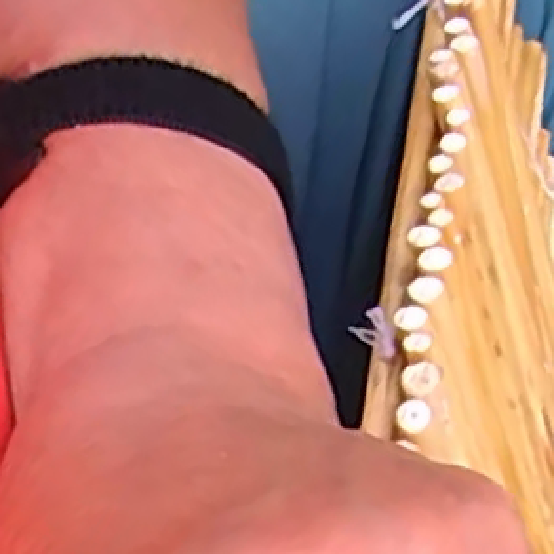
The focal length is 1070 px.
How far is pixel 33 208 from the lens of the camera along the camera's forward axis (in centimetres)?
21.3

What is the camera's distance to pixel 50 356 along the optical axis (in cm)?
19.2

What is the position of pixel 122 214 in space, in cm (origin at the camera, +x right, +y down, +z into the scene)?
(-2.9, -1.2, 20.7)

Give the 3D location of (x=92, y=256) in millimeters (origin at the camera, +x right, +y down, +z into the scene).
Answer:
(-34, -4, 201)

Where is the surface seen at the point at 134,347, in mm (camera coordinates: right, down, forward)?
(-24, 12, 183)

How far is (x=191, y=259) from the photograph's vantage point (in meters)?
0.199

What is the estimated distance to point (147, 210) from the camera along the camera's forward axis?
0.208 meters

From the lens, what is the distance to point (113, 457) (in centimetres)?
15.6

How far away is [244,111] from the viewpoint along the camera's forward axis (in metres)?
0.249

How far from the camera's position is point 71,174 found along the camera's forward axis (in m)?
0.216

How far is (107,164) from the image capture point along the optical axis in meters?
0.217

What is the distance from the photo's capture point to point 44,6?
0.246 m
